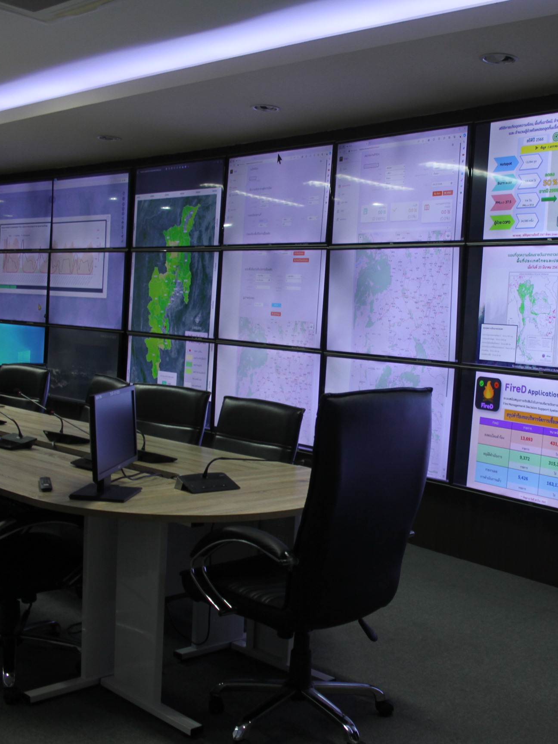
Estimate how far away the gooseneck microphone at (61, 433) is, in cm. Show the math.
Edge pixels: (18, 390), (80, 443)
Actual span parallel to the image plane ≈ 39.8 cm
Span in pixels = √((80 − 18)² + (443 − 390)²) = 82 px
Focal length ≈ 740 px
Distance from the camera = focal length × actual span / span in pixels = 740 × 39.8 / 82 = 359.2 cm
